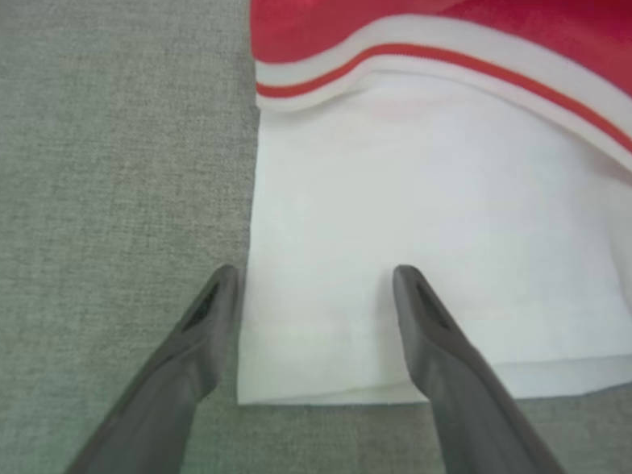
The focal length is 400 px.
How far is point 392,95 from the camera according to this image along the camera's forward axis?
126mm

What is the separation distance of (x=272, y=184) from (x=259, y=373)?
0.053 metres

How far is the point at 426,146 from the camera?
0.121m

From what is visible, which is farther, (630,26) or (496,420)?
(630,26)

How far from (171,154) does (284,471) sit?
0.091 m

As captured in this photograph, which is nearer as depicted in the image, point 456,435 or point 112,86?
point 456,435

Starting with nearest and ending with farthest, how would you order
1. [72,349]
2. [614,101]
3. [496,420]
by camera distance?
[496,420], [72,349], [614,101]

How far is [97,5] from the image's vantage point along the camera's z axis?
14.2 cm

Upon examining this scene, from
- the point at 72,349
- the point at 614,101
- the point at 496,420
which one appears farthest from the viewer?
the point at 614,101

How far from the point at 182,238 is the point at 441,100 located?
0.090 meters

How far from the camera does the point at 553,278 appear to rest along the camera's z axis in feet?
0.357

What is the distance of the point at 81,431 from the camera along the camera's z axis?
0.287ft

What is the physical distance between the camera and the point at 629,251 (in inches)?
4.34

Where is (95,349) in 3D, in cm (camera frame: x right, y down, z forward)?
(-5.4, 2.7, 9.4)

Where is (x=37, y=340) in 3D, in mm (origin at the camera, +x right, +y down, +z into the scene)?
(-68, 25, 94)

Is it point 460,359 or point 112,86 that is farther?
point 112,86

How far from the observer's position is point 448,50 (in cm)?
11.9

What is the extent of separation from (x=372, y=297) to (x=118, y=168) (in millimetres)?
81

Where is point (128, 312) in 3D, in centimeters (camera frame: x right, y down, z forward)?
(-4.7, 1.9, 9.8)

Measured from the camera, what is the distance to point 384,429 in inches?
3.76

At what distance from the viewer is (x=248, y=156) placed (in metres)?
0.119

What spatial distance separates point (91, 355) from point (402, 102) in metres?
0.113

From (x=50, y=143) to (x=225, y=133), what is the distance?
0.169ft
